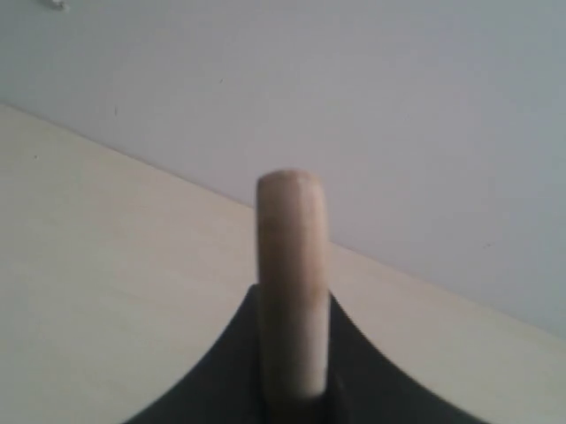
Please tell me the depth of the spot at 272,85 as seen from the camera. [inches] Roughly 17.8 inches from the viewpoint.
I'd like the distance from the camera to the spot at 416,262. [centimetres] 55.0 centimetres, roughly.
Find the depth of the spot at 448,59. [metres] Roughly 0.433 metres.
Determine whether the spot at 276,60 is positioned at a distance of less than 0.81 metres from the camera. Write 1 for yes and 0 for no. 1
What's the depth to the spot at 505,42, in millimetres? I'd say 422 millimetres.
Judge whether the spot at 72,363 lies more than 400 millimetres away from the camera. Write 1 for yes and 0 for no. 0
